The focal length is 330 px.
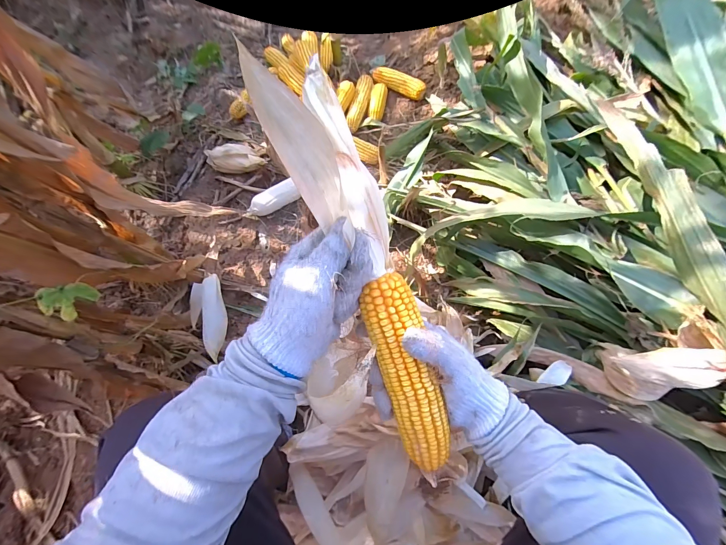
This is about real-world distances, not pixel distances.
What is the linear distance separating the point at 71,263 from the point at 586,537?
674 mm

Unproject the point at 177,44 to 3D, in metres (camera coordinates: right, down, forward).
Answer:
(-0.673, -0.829, 1.186)

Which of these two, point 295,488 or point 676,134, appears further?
point 676,134

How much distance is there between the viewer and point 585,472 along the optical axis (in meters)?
0.28

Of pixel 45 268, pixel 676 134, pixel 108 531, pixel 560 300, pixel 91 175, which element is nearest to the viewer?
pixel 108 531

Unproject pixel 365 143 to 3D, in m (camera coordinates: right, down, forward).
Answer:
(0.007, -0.394, 0.993)

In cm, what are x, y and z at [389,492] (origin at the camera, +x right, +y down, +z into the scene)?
(4.6, 38.4, 57.1)

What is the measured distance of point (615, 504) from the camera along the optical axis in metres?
0.27

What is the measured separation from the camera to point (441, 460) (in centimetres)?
31.5

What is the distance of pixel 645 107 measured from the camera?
0.75 metres

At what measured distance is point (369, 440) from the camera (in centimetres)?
56.7

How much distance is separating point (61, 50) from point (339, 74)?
0.69 m

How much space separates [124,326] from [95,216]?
0.23m

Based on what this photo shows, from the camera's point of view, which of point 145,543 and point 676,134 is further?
point 676,134

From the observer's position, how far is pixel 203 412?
25.5 cm

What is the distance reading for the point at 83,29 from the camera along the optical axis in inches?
48.34

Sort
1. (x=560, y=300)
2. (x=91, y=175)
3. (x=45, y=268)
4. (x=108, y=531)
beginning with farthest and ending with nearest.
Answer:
1. (x=560, y=300)
2. (x=91, y=175)
3. (x=45, y=268)
4. (x=108, y=531)

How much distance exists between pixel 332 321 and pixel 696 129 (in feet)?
3.04

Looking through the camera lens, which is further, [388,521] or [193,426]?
[388,521]

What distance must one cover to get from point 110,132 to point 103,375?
688 mm

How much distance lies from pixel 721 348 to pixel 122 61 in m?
1.85

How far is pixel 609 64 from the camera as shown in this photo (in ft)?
2.63

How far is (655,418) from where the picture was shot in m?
0.57
